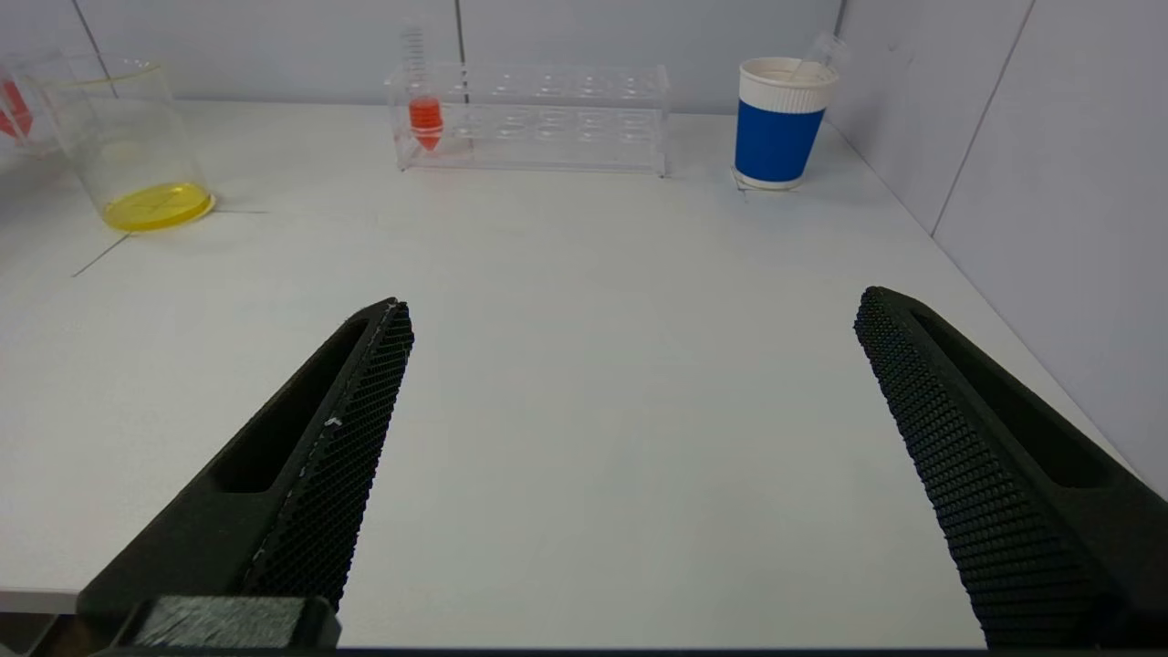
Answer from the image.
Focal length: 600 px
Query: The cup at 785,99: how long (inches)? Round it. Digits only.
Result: 4
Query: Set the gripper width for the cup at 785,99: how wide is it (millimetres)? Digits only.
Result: 63
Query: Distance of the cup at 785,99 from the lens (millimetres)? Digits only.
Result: 451
